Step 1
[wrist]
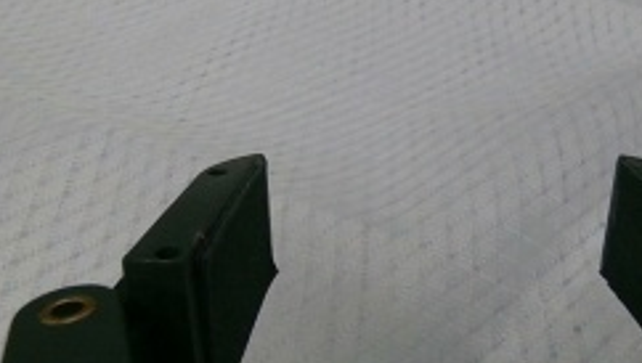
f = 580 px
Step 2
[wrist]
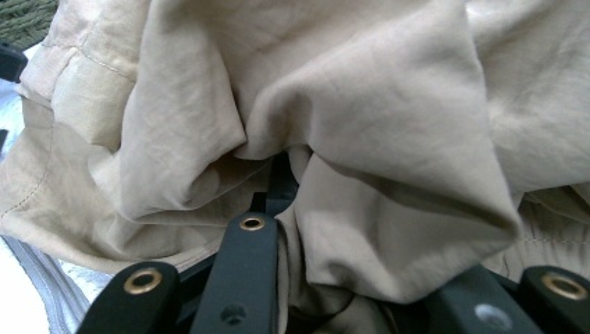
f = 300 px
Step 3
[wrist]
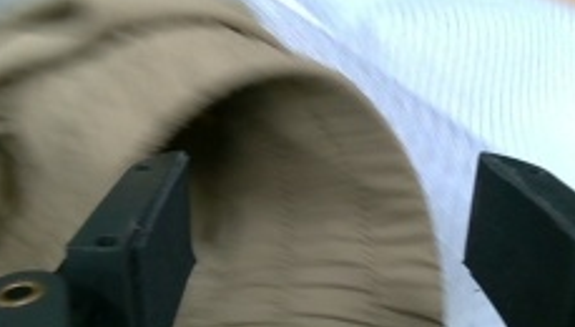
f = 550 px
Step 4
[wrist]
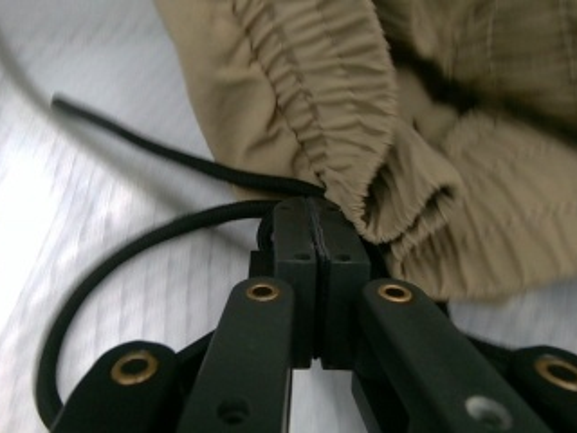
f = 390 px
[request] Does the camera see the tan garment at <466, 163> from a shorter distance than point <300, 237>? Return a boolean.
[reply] false
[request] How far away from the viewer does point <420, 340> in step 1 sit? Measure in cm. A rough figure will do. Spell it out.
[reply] thirteen centimetres
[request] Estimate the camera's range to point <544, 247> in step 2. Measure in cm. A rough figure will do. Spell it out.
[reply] thirteen centimetres
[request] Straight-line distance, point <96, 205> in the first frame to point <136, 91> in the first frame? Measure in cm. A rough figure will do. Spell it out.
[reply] five centimetres
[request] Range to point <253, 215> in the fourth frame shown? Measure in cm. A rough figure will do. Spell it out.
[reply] twelve centimetres
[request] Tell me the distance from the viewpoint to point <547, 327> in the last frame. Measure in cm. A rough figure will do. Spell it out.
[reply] fourteen centimetres
